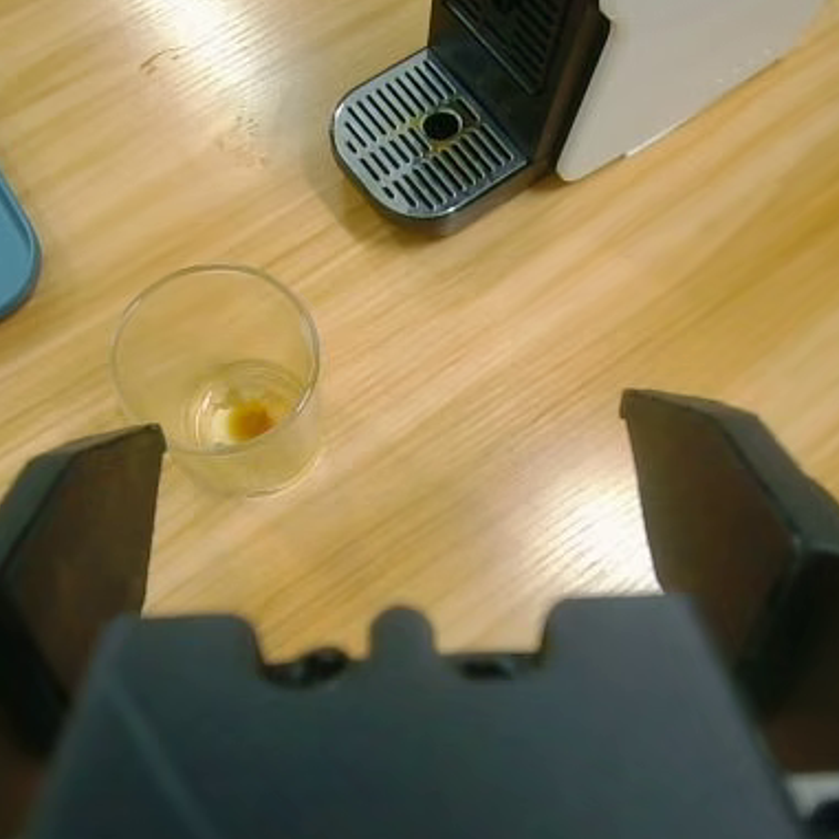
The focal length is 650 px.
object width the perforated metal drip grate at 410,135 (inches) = 3.2
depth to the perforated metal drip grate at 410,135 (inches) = 12.6
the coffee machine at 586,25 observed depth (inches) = 9.6
